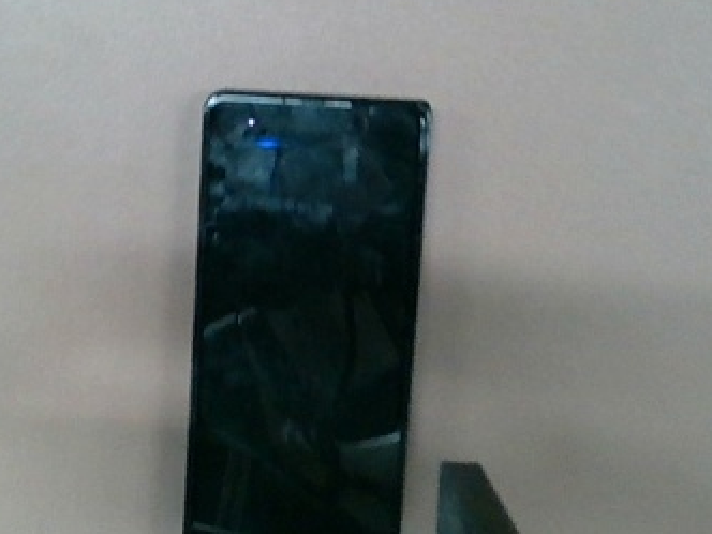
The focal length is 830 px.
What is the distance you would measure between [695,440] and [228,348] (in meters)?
0.16

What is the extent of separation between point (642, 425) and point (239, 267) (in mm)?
146

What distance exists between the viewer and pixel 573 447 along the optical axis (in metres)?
0.29

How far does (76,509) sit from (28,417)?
3.6 centimetres

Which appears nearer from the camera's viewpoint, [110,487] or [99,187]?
[99,187]

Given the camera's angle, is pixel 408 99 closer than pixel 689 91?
Yes

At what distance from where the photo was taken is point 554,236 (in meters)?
0.28

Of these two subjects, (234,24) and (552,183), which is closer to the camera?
(234,24)

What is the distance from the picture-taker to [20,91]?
250 mm

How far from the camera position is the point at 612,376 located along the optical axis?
0.29 meters

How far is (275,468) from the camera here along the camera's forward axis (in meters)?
0.27

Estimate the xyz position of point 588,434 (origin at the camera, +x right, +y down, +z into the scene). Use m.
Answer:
(0.076, 0.055, 0.294)

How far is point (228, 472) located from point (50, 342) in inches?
2.83

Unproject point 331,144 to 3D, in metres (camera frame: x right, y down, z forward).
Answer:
(-0.008, -0.037, 0.246)

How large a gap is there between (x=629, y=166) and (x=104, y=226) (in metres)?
0.17

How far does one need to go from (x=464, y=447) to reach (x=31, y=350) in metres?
0.15

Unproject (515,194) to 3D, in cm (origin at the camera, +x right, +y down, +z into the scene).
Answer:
(5.1, -2.4, 27.4)

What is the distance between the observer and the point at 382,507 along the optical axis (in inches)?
10.68

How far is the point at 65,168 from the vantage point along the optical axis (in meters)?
0.26

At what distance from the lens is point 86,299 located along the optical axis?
0.873ft

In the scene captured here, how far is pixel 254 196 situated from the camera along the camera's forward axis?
9.73 inches
